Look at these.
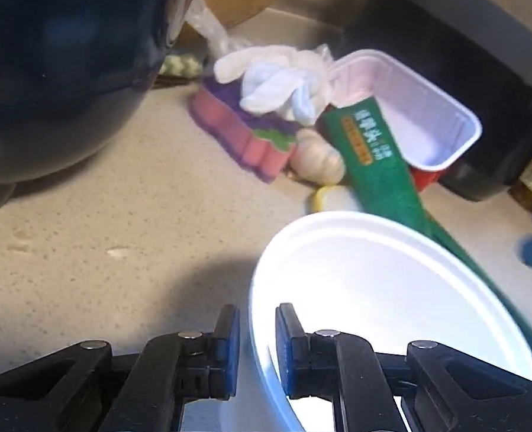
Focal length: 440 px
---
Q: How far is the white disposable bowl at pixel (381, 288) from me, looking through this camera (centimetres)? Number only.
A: 21.3
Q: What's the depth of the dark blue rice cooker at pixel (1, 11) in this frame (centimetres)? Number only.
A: 12.5
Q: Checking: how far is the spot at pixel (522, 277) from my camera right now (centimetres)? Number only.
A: 44.4
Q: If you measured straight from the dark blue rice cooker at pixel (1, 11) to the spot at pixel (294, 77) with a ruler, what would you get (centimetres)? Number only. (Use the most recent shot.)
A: 26.8
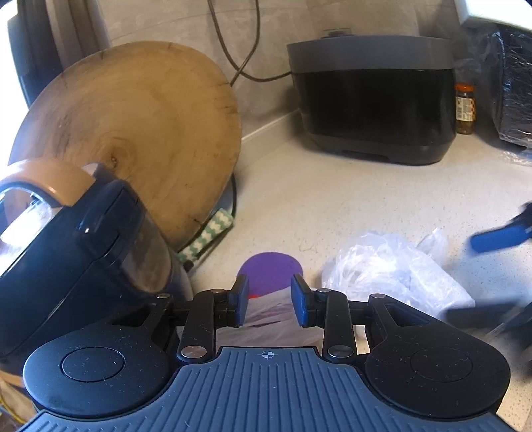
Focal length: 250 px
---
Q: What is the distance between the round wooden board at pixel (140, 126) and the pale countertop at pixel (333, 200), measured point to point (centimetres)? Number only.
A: 29.8
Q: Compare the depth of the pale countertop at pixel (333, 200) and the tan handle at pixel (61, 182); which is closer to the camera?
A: tan handle
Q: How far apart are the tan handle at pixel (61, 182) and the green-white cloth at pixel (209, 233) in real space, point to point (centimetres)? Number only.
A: 24.1
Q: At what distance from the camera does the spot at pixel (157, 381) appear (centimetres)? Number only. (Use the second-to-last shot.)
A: 7.9
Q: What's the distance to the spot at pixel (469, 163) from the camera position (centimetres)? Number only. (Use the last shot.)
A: 34.2
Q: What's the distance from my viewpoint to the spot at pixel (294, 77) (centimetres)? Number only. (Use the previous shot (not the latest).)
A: 36.1
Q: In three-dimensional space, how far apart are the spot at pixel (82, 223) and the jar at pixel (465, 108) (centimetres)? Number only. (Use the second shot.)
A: 67.7
